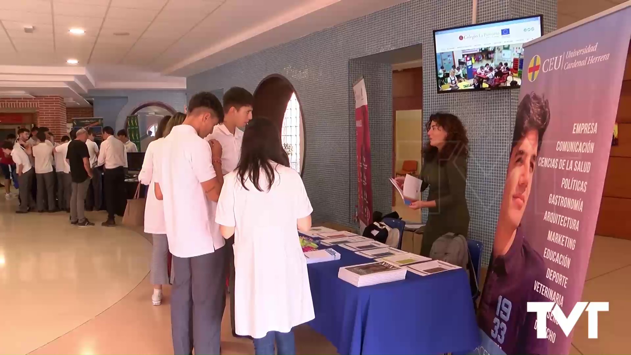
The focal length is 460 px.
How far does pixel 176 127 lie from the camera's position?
2.62 metres

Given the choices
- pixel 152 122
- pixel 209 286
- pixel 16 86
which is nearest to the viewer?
pixel 209 286

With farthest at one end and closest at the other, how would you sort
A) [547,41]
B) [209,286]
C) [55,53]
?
1. [55,53]
2. [209,286]
3. [547,41]

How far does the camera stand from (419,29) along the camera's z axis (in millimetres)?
4113

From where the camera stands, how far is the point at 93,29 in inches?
232

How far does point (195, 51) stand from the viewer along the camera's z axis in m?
7.53

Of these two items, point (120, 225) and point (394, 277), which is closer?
point (394, 277)

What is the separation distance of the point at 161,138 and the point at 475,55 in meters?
2.51

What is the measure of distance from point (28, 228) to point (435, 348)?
7.45 meters

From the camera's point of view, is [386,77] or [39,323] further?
[386,77]

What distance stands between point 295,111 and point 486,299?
17.5ft

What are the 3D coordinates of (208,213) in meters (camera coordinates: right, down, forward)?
(-0.63, 0.21, 2.68)

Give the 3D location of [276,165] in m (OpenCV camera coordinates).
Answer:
(-0.19, -0.06, 2.23)

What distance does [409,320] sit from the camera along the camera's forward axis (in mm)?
2287

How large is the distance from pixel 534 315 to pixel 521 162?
76cm

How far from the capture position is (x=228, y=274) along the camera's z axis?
3.70 meters

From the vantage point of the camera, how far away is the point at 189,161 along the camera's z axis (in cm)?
256

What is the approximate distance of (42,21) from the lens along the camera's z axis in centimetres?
544

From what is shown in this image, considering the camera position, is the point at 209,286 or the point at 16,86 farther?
the point at 16,86

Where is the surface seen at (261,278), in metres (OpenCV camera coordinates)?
(-0.25, 0.48, 2.17)

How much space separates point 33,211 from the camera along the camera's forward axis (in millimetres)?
9312

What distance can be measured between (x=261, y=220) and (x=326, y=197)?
344cm

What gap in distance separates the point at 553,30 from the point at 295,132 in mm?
4417
